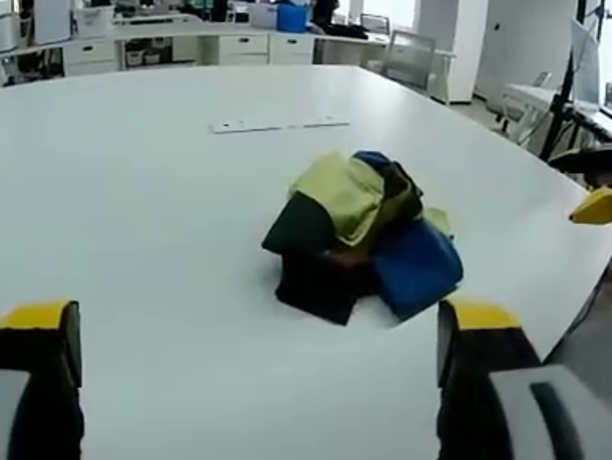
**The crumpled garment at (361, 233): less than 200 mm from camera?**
no

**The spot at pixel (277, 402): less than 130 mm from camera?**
no

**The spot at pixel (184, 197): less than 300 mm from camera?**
no

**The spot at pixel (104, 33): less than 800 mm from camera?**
no

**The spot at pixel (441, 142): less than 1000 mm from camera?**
yes

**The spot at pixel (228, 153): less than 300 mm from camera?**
no

